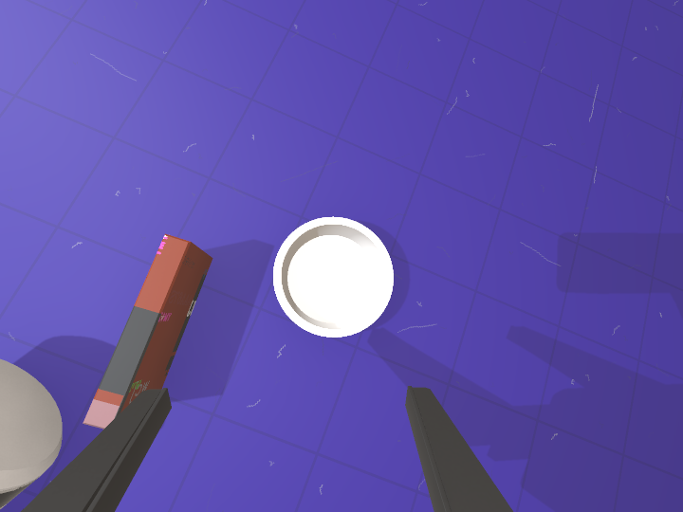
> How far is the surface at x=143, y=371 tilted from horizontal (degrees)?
about 90°
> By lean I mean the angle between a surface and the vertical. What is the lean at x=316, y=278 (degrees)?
about 90°
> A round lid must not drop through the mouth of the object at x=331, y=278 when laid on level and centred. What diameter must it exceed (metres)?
about 0.058 m
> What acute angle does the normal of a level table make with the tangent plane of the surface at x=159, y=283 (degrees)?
about 90°
